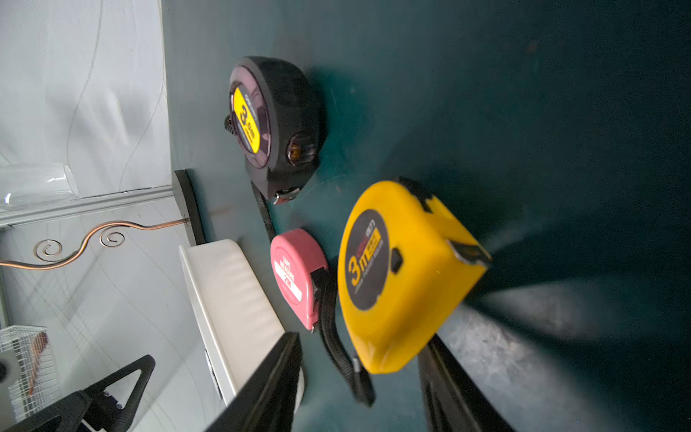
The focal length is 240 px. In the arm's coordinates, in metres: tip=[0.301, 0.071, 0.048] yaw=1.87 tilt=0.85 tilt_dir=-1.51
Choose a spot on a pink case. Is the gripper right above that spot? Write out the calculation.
Pink case: pixel (298, 257)
Going straight down, the gripper lands at: (413, 303)
Offset right in the image ≈ -0.078 m
Offset up in the image ≈ 0.001 m
Image right, in the arm's axes = (cos(yaw), sin(yaw)) = (cos(1.87), sin(1.87)) = (-0.295, 0.956)
Image up, in the arm's axes = (-sin(yaw), cos(yaw)) = (-0.956, -0.295)
Move = offset right × image right + offset up × image up = -0.078 × (-0.295, 0.956) + 0.001 × (-0.956, -0.295) = (0.022, -0.075) m
Goal = tip + move = (0.301, 0.071) + (0.022, -0.075) = (0.323, -0.004) m
Length of the move = √(0.022² + (-0.075)²) = 0.078 m
Lined up (within 0.02 m)? 0.078 ≥ 0.02, so no
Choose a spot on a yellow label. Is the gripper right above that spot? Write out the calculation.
Yellow label: pixel (248, 125)
Going straight down, the gripper lands at: (413, 303)
Offset right in the image ≈ -0.087 m
Offset up in the image ≈ 0.080 m
Image right, in the arm's axes = (cos(yaw), sin(yaw)) = (cos(1.87), sin(1.87)) = (-0.295, 0.956)
Image up, in the arm's axes = (-sin(yaw), cos(yaw)) = (-0.956, -0.295)
Move = offset right × image right + offset up × image up = -0.087 × (-0.295, 0.956) + 0.080 × (-0.956, -0.295) = (-0.051, -0.107) m
Goal = tip + move = (0.301, 0.071) + (-0.051, -0.107) = (0.250, -0.036) m
Length of the move = √((-0.051)² + (-0.107)²) = 0.119 m
Lined up (within 0.02 m)? 0.119 ≥ 0.02, so no
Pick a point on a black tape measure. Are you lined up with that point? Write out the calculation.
Black tape measure: pixel (272, 120)
Going straight down, the gripper lands at: (413, 303)
Offset right in the image ≈ -0.064 m
Offset up in the image ≈ 0.082 m
Image right, in the arm's axes = (cos(yaw), sin(yaw)) = (cos(1.87), sin(1.87)) = (-0.295, 0.956)
Image up, in the arm's axes = (-sin(yaw), cos(yaw)) = (-0.956, -0.295)
Move = offset right × image right + offset up × image up = -0.064 × (-0.295, 0.956) + 0.082 × (-0.956, -0.295) = (-0.060, -0.085) m
Goal = tip + move = (0.301, 0.071) + (-0.060, -0.085) = (0.241, -0.014) m
Length of the move = √((-0.060)² + (-0.085)²) = 0.104 m
Lined up (within 0.02 m)? 0.104 ≥ 0.02, so no
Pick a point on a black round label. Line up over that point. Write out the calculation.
Black round label: pixel (368, 240)
Going straight down, the gripper lands at: (413, 303)
Offset right in the image ≈ 0.002 m
Offset up in the image ≈ 0.042 m
Image right, in the arm's axes = (cos(yaw), sin(yaw)) = (cos(1.87), sin(1.87)) = (-0.295, 0.956)
Image up, in the arm's axes = (-sin(yaw), cos(yaw)) = (-0.956, -0.295)
Move = offset right × image right + offset up × image up = 0.002 × (-0.295, 0.956) + 0.042 × (-0.956, -0.295) = (-0.041, -0.010) m
Goal = tip + move = (0.301, 0.071) + (-0.041, -0.010) = (0.260, 0.061) m
Length of the move = √((-0.041)² + (-0.010)²) = 0.042 m
Lined up before moving (within 0.02 m)? 0.042 ≥ 0.02, so no
